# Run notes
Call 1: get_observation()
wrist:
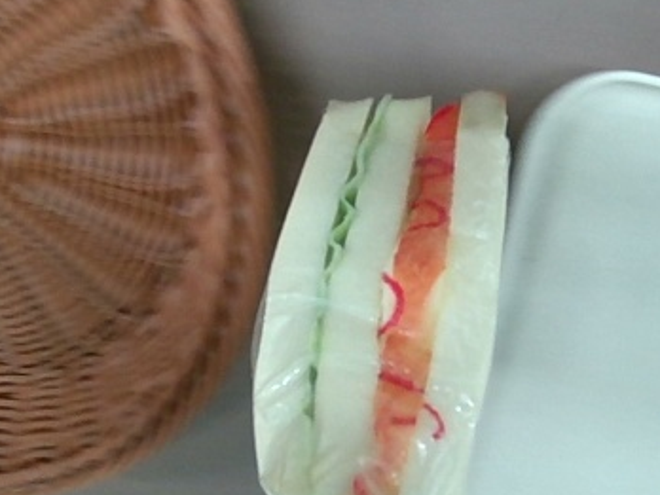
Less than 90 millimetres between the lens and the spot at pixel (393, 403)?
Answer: no
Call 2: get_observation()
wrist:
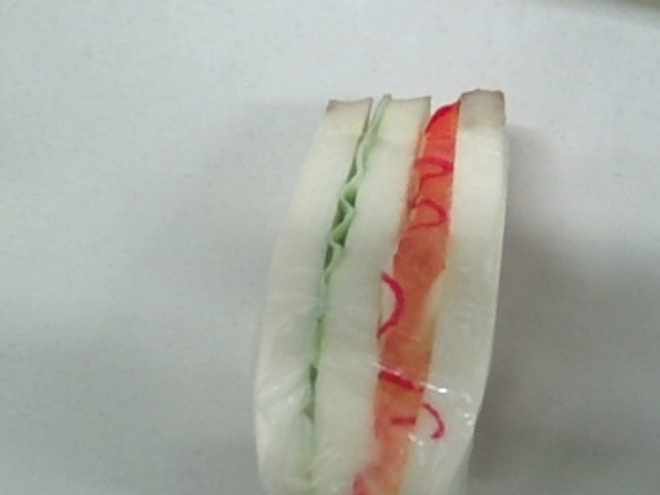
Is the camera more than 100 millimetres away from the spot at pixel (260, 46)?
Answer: yes
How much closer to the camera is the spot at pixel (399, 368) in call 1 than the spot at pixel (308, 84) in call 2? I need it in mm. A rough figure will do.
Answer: 87
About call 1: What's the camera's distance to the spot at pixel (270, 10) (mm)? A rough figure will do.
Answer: 282
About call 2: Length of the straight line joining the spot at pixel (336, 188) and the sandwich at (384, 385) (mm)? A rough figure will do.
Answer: 53
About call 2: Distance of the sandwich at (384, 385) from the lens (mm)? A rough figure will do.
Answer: 142
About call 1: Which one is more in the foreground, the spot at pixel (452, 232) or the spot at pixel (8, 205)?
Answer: spot at pixel (452, 232)
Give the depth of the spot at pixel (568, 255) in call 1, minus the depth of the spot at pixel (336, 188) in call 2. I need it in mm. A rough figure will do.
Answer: 116
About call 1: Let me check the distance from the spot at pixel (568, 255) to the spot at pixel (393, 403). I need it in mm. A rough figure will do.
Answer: 179
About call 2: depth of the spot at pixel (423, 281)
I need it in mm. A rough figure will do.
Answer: 154
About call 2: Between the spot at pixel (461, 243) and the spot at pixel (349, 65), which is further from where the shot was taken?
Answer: spot at pixel (349, 65)
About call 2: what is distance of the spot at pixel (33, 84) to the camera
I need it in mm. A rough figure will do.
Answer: 242
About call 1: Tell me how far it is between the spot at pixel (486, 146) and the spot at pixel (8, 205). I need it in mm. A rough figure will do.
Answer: 219
